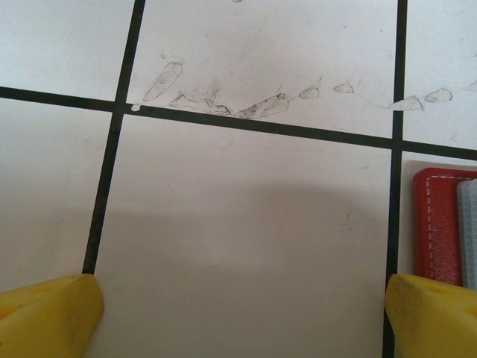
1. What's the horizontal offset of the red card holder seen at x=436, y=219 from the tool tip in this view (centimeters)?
Right: 6.5 cm.
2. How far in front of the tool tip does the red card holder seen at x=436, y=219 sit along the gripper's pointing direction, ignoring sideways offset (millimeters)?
About 13 mm.
